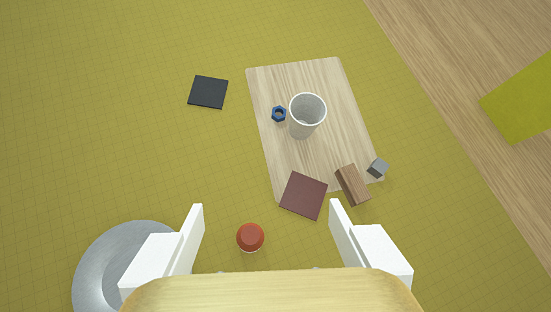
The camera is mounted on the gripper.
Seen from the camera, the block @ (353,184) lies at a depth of 56.5cm.
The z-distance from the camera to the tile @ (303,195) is 57.6cm.
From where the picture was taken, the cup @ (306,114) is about 61.8cm away.
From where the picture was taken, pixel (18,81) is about 61.6cm away.
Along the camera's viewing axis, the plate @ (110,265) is 49.8cm out.
